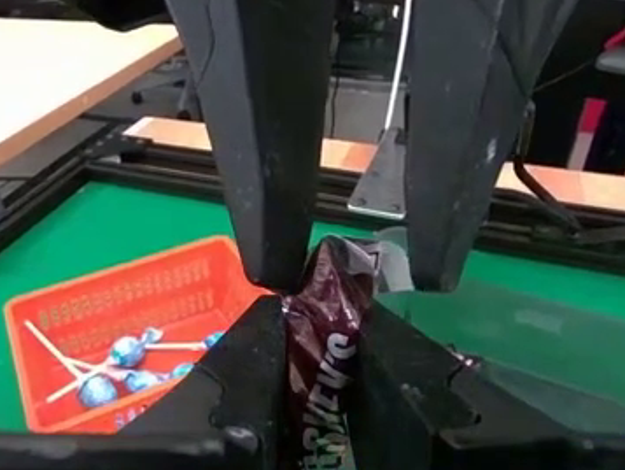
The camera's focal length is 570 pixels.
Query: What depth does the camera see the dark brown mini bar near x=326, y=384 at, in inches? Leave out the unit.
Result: 3.6
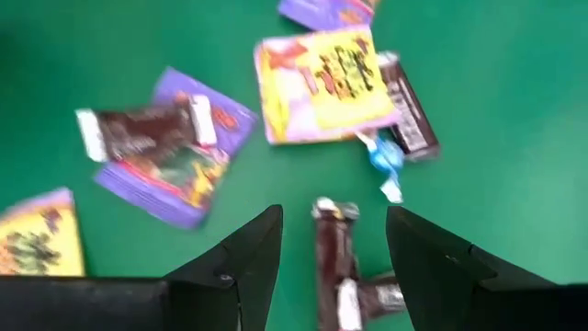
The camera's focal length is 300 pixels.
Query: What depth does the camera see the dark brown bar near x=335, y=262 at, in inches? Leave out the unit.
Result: 7.1
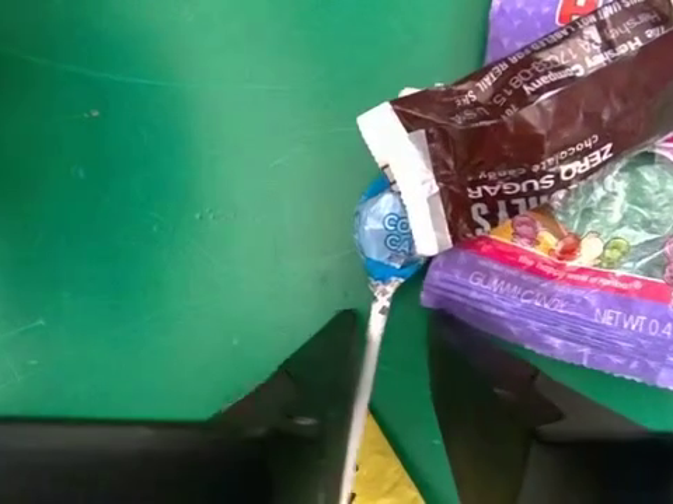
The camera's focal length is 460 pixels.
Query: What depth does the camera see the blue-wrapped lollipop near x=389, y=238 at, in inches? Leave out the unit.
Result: 3.5
